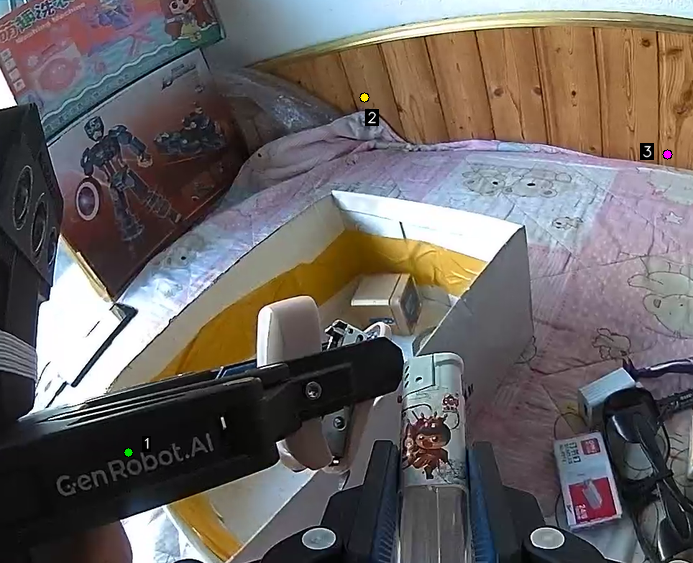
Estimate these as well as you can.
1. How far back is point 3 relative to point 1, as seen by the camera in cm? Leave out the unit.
44.7
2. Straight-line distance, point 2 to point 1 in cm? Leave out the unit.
83.0
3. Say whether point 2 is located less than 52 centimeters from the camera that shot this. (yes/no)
No
